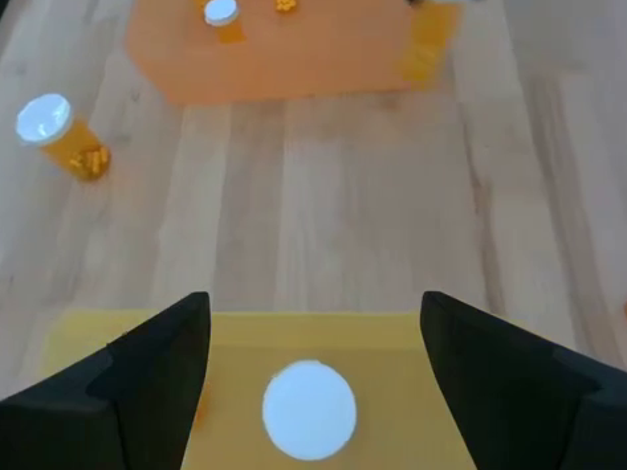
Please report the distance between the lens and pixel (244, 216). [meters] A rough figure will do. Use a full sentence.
From where the picture was taken, pixel (244, 216) is about 0.33 m away.

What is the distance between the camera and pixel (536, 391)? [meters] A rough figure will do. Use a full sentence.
The distance between the lens and pixel (536, 391) is 0.07 m.

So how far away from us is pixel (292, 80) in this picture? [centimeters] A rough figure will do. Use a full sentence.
In camera coordinates, pixel (292, 80) has a depth of 35 cm.

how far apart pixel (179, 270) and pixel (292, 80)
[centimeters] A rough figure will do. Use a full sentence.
From pixel (179, 270) to pixel (292, 80) it is 18 cm.

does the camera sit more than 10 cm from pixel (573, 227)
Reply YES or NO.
YES

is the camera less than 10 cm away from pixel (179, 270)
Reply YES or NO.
NO

